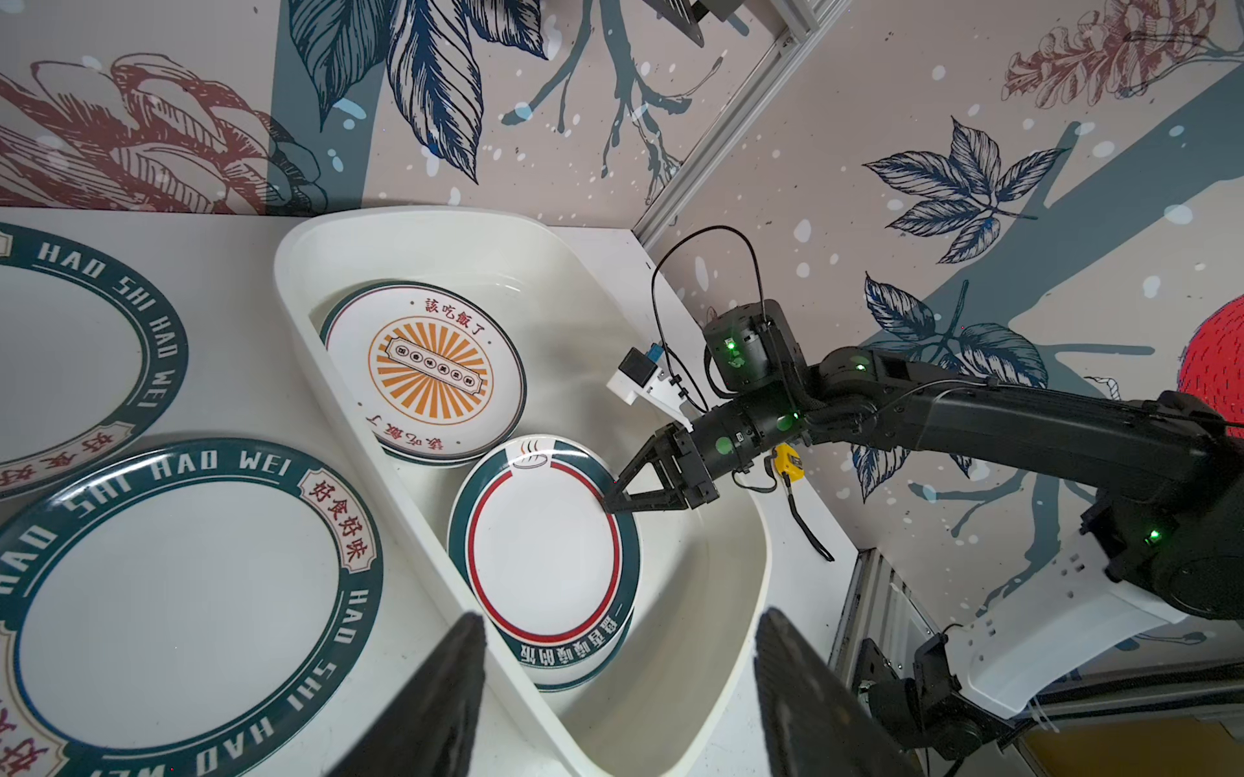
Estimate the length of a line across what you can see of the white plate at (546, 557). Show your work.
Actual size ≈ 19.1 cm
Edge pixels: (489, 454), (617, 647)
Size in the image = √((617 − 489)² + (647 − 454)²) = 232 px
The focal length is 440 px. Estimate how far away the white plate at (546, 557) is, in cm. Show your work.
Depth = focal length × actual size / size in the image = 440 × 19.1 / 232 = 36.2 cm
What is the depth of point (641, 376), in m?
0.42
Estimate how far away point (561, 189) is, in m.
0.69
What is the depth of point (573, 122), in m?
0.59
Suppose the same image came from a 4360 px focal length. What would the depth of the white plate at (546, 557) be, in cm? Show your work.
Depth = focal length × actual size / size in the image = 4360 × 19.1 / 232 = 358.9 cm
